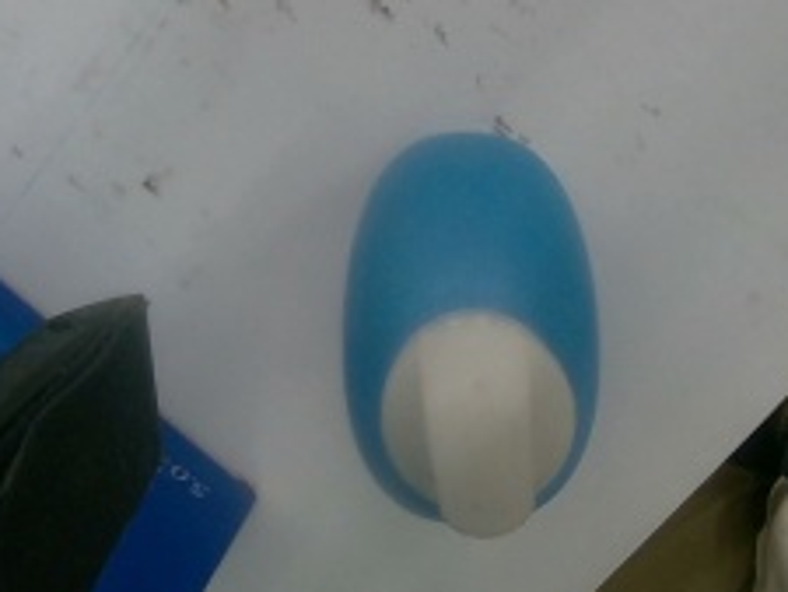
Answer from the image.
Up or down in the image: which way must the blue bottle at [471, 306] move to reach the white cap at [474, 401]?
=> down
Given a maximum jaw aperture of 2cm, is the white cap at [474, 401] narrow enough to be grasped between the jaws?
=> no
